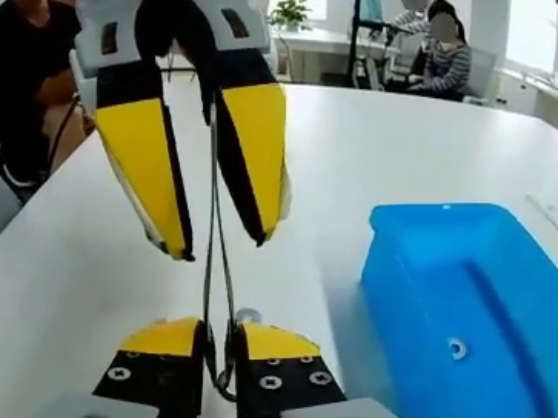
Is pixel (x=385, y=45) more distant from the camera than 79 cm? yes
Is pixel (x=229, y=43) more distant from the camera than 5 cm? yes
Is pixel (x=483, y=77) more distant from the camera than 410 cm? no
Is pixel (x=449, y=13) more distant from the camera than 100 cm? yes
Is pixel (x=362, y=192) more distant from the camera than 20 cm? yes
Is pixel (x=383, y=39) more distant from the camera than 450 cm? no
